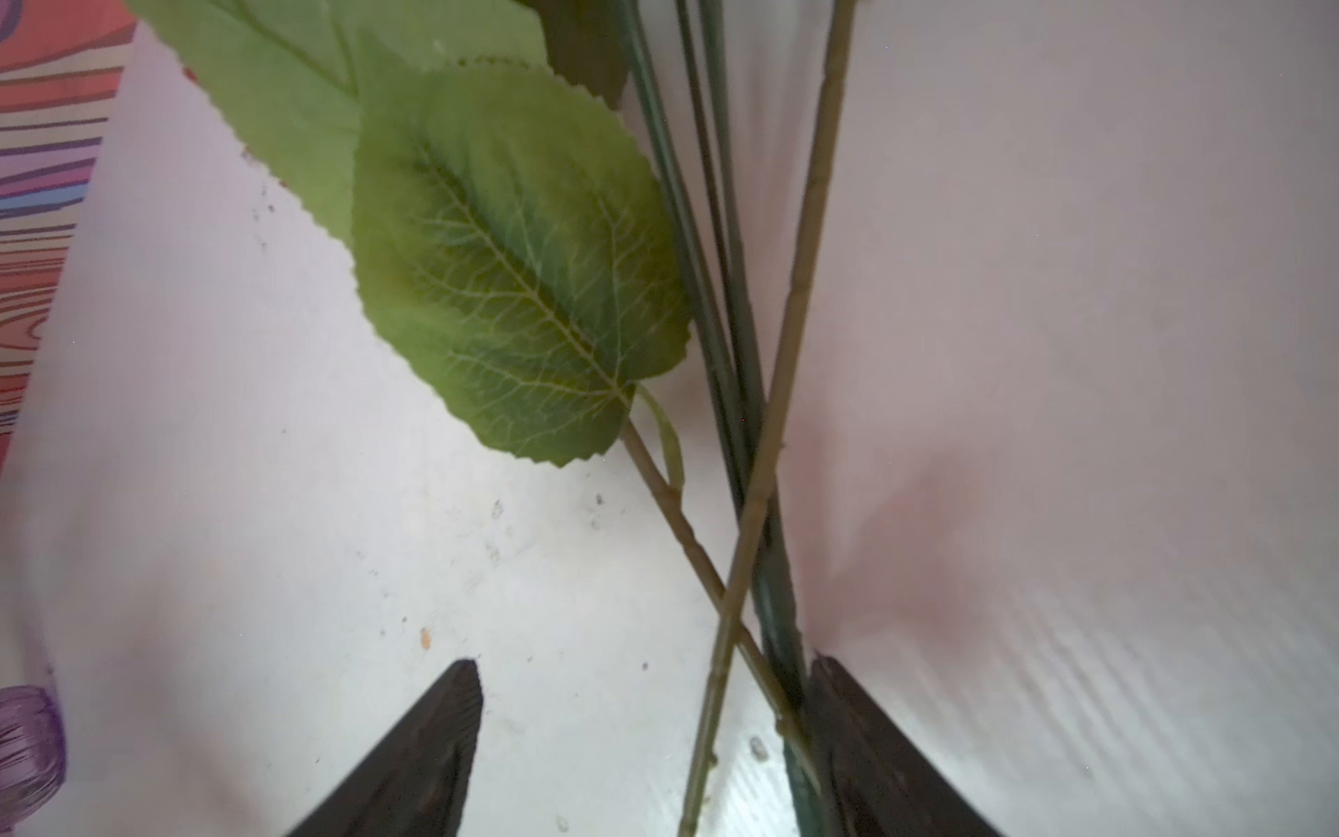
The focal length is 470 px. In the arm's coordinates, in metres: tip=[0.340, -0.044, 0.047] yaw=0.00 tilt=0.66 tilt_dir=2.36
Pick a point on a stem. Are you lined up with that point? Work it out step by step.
Stem: at (722, 672)
Spot straight below the gripper: (704, 611)
Error right in the picture ≈ 0.007 m
Error up in the picture ≈ -0.011 m
Picture right, in the arm's axes = (cos(yaw), sin(yaw)) = (cos(0.00), sin(0.00)) = (1.000, 0.000)
Picture up, in the arm's axes = (-sin(yaw), cos(yaw)) = (0.000, 1.000)
Move = error right × picture right + error up × picture up = 0.007 × (1.000, 0.000) + (-0.011) × (0.000, 1.000) = (0.007, -0.011) m
New position = tip + move = (0.340, -0.044) + (0.007, -0.011) = (0.347, -0.055) m
Length of the move = √(0.007² + (-0.011)²) = 0.013 m
Lined up (within 0.02 m)? 0.013 < 0.02, so yes
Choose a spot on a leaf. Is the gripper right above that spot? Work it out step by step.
Leaf: at (518, 274)
Spot straight below the gripper: (704, 611)
Error right in the picture ≈ -0.019 m
Error up in the picture ≈ 0.077 m
Picture right, in the arm's axes = (cos(yaw), sin(yaw)) = (cos(0.00), sin(0.00)) = (1.000, 0.000)
Picture up, in the arm's axes = (-sin(yaw), cos(yaw)) = (0.000, 1.000)
Move = error right × picture right + error up × picture up = -0.019 × (1.000, 0.000) + 0.077 × (0.000, 1.000) = (-0.019, 0.077) m
New position = tip + move = (0.340, -0.044) + (-0.019, 0.077) = (0.321, 0.033) m
Length of the move = √((-0.019)² + 0.077²) = 0.079 m
Lined up (within 0.02 m)? 0.079 ≥ 0.02, so no
